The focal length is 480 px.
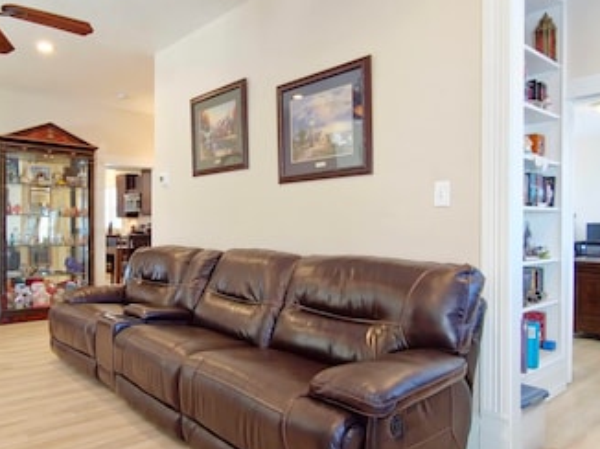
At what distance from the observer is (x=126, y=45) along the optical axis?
4.28 metres

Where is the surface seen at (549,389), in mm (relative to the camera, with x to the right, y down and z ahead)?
(1560, 1065, 3338)

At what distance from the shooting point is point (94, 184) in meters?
5.94

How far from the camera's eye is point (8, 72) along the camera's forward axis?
4811mm

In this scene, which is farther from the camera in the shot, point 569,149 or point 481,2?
point 569,149

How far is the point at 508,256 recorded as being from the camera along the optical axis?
228 centimetres

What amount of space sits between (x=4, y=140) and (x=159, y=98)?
201cm

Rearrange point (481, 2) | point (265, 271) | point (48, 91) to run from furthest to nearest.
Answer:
point (48, 91) → point (265, 271) → point (481, 2)

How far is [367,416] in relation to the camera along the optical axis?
1.59m

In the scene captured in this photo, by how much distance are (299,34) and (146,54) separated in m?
2.05

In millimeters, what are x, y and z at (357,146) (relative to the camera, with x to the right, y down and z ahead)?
(306, -445, 2867)

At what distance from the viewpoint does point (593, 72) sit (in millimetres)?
3616

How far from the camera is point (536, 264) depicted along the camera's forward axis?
317cm

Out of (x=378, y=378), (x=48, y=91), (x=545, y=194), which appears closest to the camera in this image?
(x=378, y=378)

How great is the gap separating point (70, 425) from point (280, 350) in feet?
4.12

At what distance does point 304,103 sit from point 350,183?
2.16ft

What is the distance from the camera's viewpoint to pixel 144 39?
165 inches

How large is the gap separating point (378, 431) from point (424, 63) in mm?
1810

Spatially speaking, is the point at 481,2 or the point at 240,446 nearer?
the point at 240,446

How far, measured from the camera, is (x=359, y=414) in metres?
1.61

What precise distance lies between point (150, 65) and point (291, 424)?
426 centimetres

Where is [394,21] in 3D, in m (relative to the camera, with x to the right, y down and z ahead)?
(0.48, -1.08, 2.70)

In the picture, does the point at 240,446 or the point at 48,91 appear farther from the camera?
the point at 48,91
